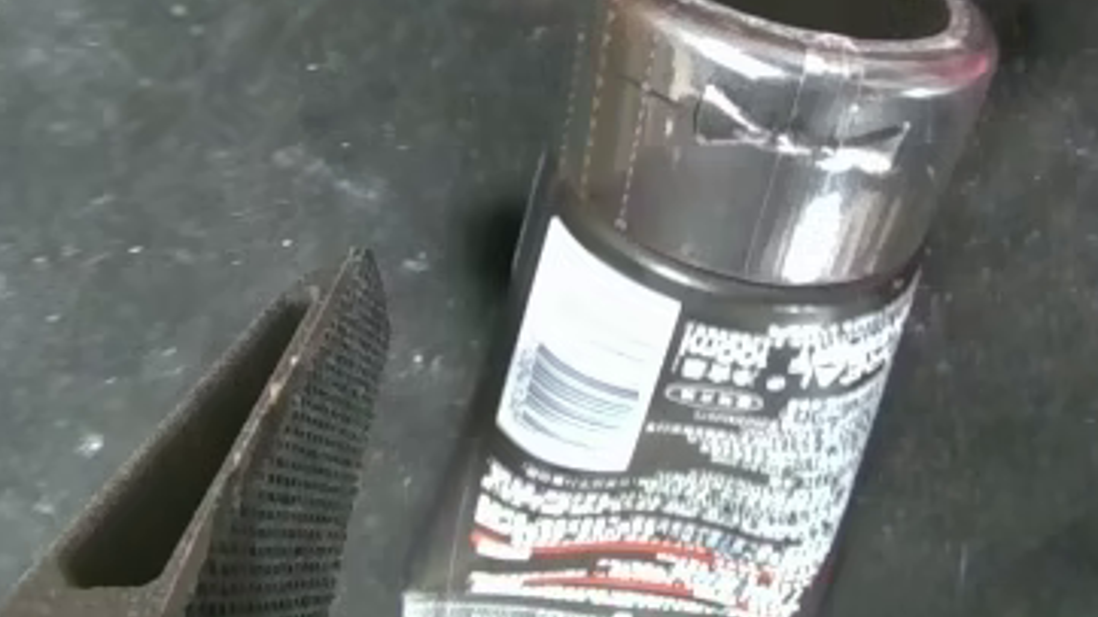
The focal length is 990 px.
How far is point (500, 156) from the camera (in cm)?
14.4
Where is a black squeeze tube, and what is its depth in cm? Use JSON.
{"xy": [786, 56], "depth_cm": 9.3}
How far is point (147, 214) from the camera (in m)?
0.145
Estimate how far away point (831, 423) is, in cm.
12.7
